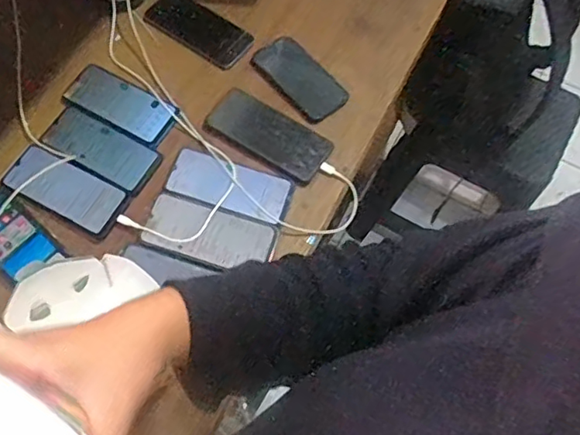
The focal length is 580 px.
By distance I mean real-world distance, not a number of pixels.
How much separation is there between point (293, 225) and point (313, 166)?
0.087m

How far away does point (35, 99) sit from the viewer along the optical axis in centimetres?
76.0

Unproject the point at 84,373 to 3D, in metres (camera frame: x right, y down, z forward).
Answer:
(-0.108, 0.082, 0.288)

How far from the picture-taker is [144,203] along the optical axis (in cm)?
72.4

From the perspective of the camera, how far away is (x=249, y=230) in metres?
0.728

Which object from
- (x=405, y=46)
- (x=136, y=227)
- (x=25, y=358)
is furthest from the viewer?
(x=405, y=46)

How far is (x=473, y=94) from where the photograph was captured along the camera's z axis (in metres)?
1.192

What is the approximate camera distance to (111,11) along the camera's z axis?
83.5 cm

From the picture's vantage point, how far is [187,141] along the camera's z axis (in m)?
0.776

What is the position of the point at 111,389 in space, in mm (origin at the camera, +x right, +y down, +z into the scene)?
(-95, 91, 293)

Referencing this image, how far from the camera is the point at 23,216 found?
0.693 metres

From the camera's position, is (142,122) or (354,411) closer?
(354,411)

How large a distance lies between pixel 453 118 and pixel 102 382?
3.496 ft

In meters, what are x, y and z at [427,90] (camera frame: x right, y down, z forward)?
(0.262, -0.250, 1.203)

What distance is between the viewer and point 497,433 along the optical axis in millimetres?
355

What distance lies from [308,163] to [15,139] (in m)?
0.397

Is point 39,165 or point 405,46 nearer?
point 39,165

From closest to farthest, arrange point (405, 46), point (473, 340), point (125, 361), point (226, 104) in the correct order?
point (125, 361)
point (473, 340)
point (226, 104)
point (405, 46)

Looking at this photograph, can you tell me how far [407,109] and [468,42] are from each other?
0.178 metres

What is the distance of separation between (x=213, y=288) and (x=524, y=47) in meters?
0.946

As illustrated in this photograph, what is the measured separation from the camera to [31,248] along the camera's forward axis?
2.221 feet

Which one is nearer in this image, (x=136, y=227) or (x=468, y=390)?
(x=468, y=390)

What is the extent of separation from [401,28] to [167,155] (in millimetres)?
424
